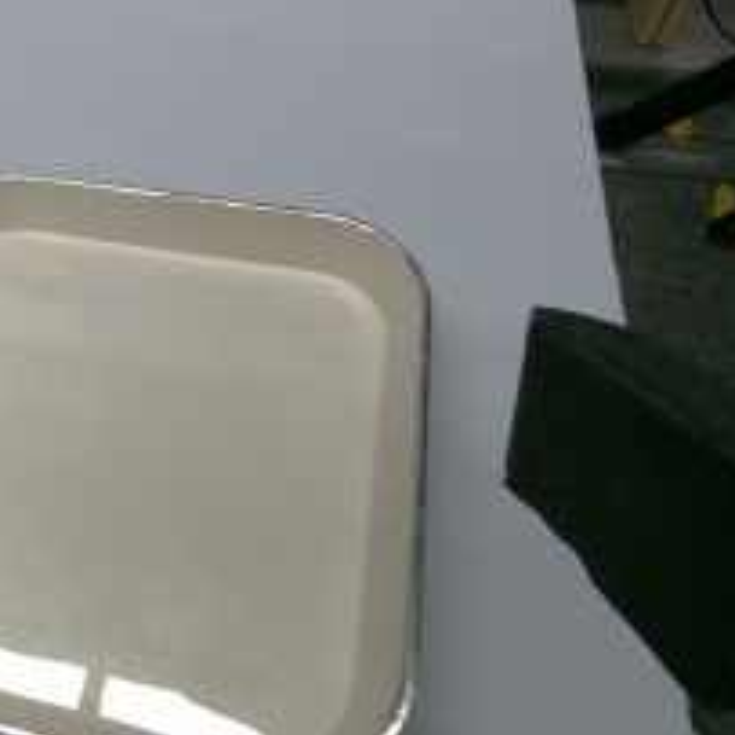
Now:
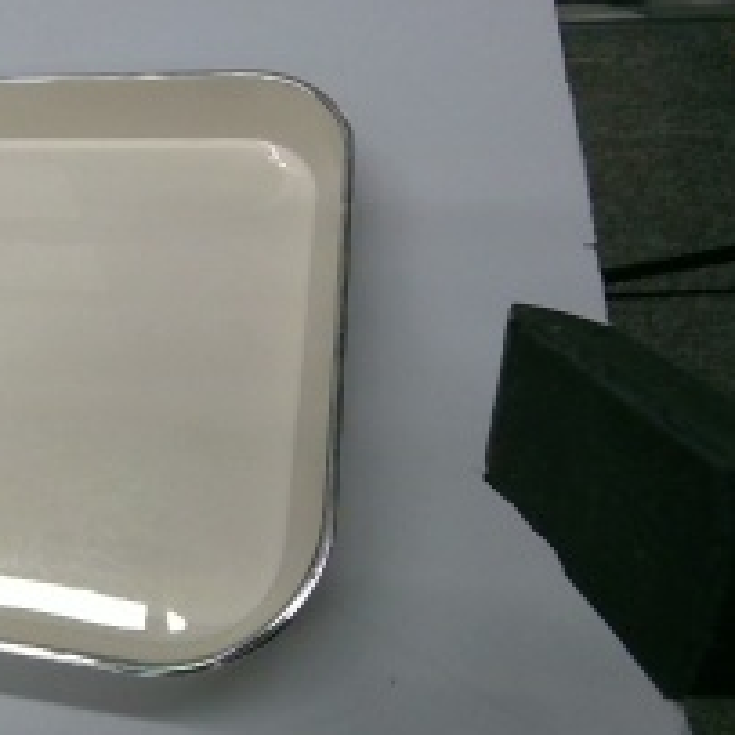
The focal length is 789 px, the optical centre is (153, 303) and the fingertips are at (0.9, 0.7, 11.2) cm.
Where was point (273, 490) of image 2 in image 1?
[345, 623]
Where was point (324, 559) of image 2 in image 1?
[406, 703]
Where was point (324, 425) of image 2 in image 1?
[404, 569]
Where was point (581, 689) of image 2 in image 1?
out of view
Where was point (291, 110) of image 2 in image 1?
[369, 256]
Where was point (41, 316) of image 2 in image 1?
[119, 417]
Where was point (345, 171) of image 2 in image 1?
[423, 326]
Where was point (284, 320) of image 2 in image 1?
[355, 456]
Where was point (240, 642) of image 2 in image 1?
out of view
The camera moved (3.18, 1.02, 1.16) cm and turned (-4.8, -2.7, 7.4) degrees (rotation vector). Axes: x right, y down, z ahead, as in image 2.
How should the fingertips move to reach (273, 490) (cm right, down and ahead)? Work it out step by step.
Same point in image 1: (345, 623)
Lens distortion: small
Without the rotation = (345, 623) rotated by (4.8, 2.7, -7.4) degrees = (414, 523)
Disparity in x = 414 − 273 = 141 px
Pixels from centre = 414 − 153 = 261 px
Depth = (focal length × move right − pixels from centre × move ahead) ÷ disparity = (789 × 3.18 − 261 × 1.16) ÷ 141 = (2509.02 − 302.76) ÷ 141 = 2206.26 ÷ 141 = 15.6 cm
Right of the camera = (x − centre x) × depth ÷ focal length = (273 − 153) × 15.6 ÷ 789 = 2.4 cm
Down from the camera = (y − centre y) × depth ÷ focal length = (490 − 303) × 15.6 ÷ 789 = 3.7 cm
From the fingertips = (right, down, depth) − fingertips = (2.4, 3.7, 15.6) − (0.9, 0.7, 11.2) = (1.5, 3.0, 4.4) cm
If I closed now, would that point be between the fingertips? no
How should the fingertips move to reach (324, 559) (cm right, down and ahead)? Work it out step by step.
Same point in image 1: (406, 703)
Lens distortion: small
Without the rotation = (406, 703) rotated by (4.8, 2.7, -7.4) degrees = (482, 592)
Disparity in x = 482 − 324 = 158 px
Pixels from centre = 482 − 153 = 329 px
Depth = (focal length × move right − pixels from centre × move ahead) ÷ disparity = (789 × 3.18 − 329 × 1.16) ÷ 158 = (2509.02 − 381.64) ÷ 158 = 2127.38 ÷ 158 = 13.5 cm
Right of the camera = (x − centre x) × depth ÷ focal length = (324 − 153) × 13.5 ÷ 789 = 2.9 cm
Down from the camera = (y − centre y) × depth ÷ focal length = (559 − 303) × 13.5 ÷ 789 = 4.4 cm
From the fingertips = (right, down, depth) − fingertips = (2.9, 4.4, 13.5) − (0.9, 0.7, 11.2) = (2.0, 3.7, 2.3) cm
If I closed now, would that point be between the fingertips? no
